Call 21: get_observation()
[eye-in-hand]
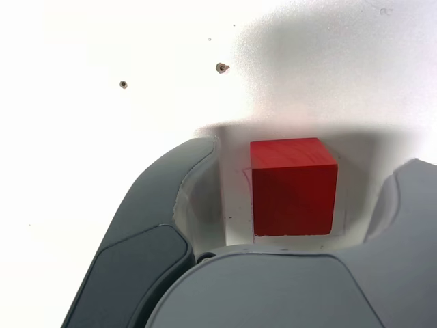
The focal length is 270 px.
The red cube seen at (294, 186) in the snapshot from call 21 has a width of 4 centimetres.
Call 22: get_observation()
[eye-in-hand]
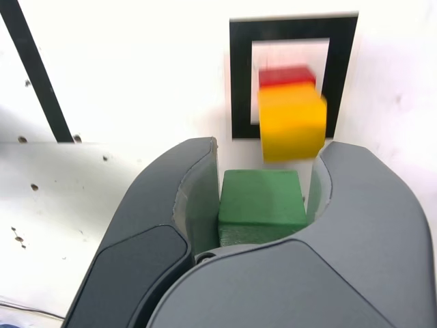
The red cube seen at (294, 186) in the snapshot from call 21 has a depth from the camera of 13 centimetres.
